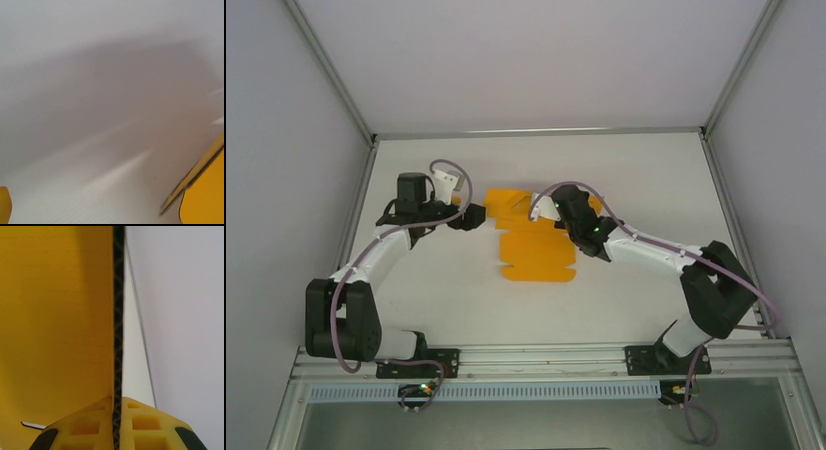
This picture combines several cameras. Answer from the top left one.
State the up/down offset of the paper box @ (x=215, y=199) from the gripper's pointing line in the end effector's frame.
a. up 14 cm
b. down 14 cm
-> b
In the left-right direction, how far is the paper box @ (x=215, y=199) from the fingers?
a. left 12 cm
b. right 12 cm
-> b
